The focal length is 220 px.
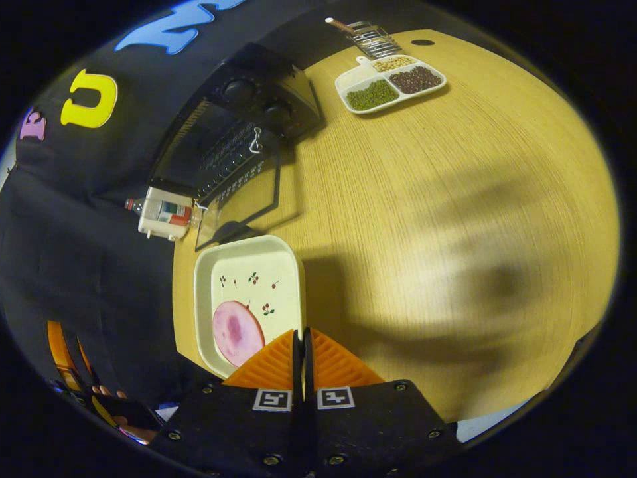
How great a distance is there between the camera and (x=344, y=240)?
0.191 meters

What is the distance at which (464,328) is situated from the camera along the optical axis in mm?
111

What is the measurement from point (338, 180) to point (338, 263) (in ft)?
0.311

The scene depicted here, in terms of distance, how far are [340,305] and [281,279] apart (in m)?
0.058

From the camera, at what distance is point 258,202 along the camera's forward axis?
0.867 feet

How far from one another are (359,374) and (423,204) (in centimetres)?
13.9

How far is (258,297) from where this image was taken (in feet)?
0.575

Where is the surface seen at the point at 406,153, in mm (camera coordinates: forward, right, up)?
(166, 80, 87)

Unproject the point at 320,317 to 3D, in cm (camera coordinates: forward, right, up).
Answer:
(18.6, 0.3, -8.2)

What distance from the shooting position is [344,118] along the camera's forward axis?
22.1 cm

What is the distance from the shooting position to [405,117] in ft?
0.560

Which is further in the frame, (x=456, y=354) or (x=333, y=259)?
(x=333, y=259)

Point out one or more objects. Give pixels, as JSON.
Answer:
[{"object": "wire rack", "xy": [368, 32]}, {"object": "oven", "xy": [245, 123]}, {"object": "cream square plate", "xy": [249, 279]}]

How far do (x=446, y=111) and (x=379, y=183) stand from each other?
0.116 m

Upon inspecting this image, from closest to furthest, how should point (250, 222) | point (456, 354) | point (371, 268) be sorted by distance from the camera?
point (456, 354), point (371, 268), point (250, 222)

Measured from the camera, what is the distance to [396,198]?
0.547 ft

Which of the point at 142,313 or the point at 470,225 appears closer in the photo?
the point at 470,225

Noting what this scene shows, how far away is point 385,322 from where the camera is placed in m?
0.149
